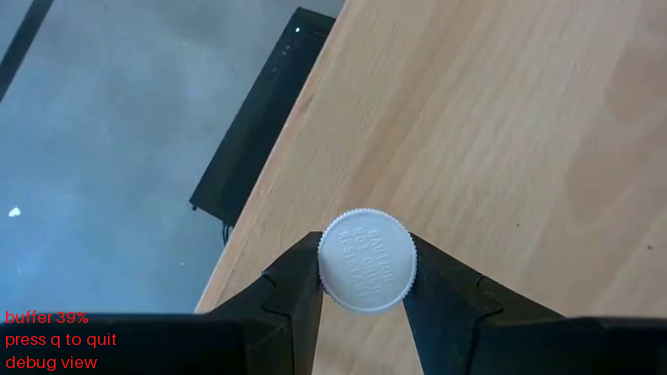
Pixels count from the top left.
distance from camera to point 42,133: 41 in
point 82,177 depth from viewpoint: 40 in
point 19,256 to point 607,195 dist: 54 in
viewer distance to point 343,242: 3 in
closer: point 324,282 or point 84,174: point 324,282
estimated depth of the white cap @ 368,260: 3 in
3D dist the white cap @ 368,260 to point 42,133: 53 in
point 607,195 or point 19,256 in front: point 607,195
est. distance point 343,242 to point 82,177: 47 in
